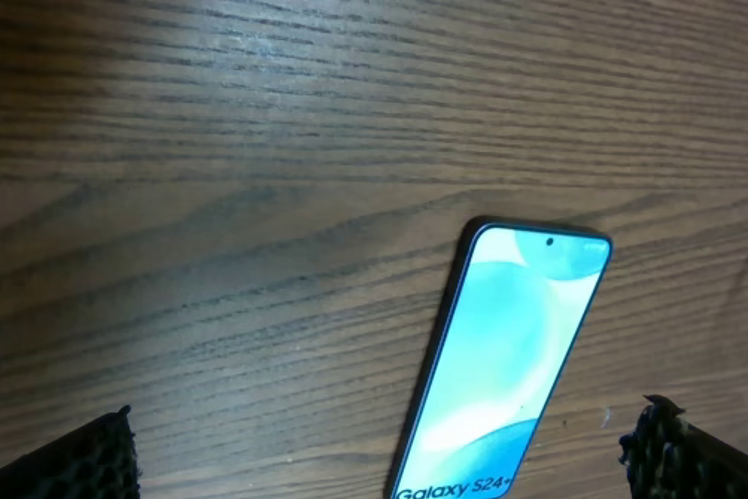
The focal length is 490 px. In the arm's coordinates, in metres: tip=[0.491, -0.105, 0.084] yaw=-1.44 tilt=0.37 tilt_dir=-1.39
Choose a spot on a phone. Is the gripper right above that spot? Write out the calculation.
Phone: at (528, 268)
Where the gripper would land: (275, 263)
Gap right in the image ≈ 0.104 m
Gap up in the image ≈ -0.014 m
Image right, in the arm's axes = (cos(yaw), sin(yaw)) = (cos(-1.44), sin(-1.44)) = (0.130, -0.991)
Image up, in the arm's axes = (-sin(yaw), cos(yaw)) = (0.991, 0.130)
Move = gap right · image right + gap up · image up = 0.104 · (0.130, -0.991) + (-0.014) · (0.991, 0.130) = (0.000, -0.105) m
New position = tip + move = (0.491, -0.105) + (0.000, -0.105) = (0.491, -0.210) m
Length of the move = √(0.000² + (-0.105)²) = 0.105 m
Lined up (within 0.02 m)? 0.105 ≥ 0.02, so no
